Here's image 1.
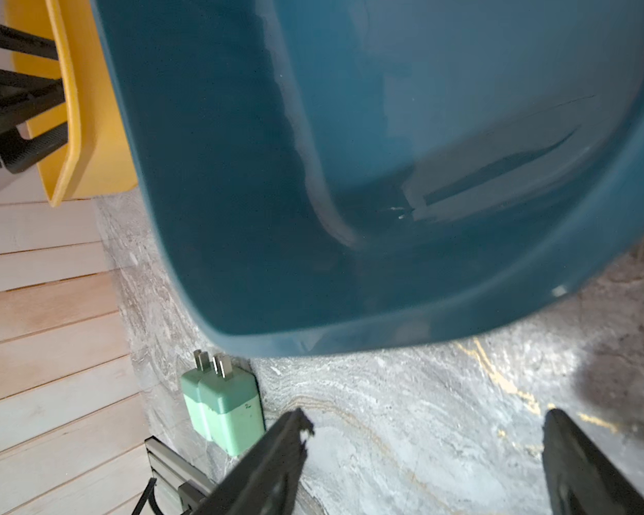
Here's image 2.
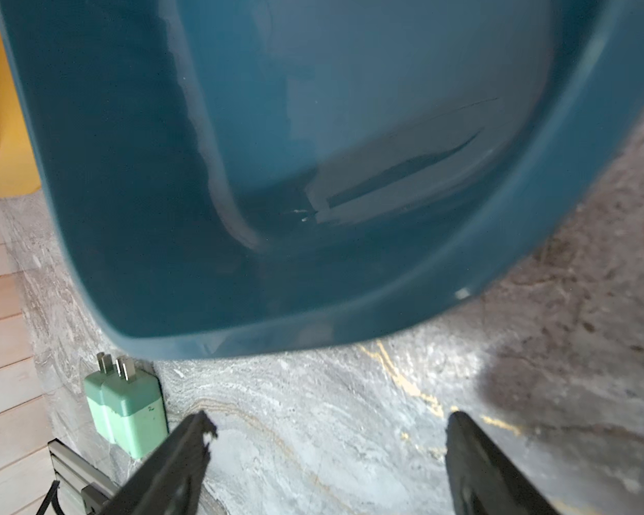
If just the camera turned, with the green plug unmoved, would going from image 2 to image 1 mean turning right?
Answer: no
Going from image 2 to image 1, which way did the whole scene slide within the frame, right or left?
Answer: right
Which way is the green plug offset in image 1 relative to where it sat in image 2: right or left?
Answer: right
